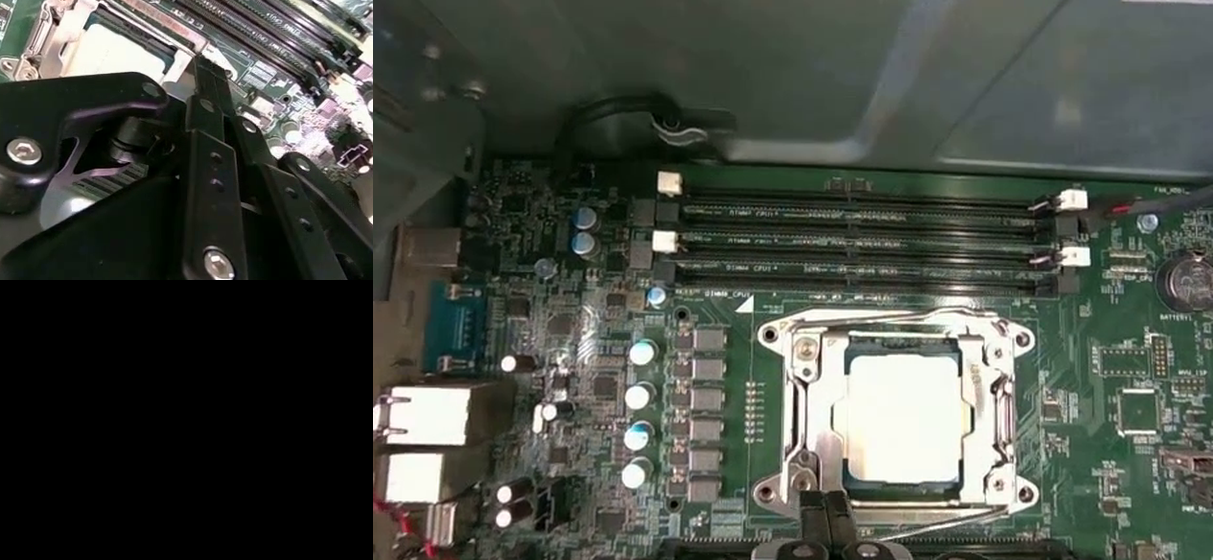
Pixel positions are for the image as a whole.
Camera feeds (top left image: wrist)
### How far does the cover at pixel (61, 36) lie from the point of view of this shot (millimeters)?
166 mm

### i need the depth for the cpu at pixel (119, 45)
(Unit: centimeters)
16.5 cm

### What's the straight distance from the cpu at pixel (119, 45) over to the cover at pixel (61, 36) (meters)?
0.027 m

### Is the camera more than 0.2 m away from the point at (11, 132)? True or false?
false

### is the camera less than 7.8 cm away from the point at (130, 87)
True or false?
false

